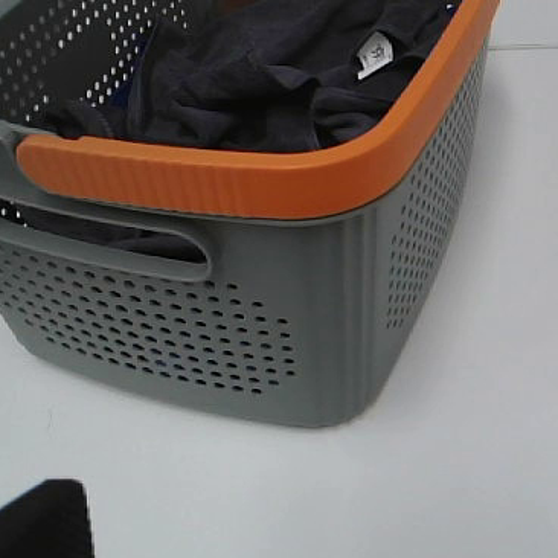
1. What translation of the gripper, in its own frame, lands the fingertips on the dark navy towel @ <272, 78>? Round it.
Left by 6 centimetres; up by 5 centimetres; forward by 41 centimetres.
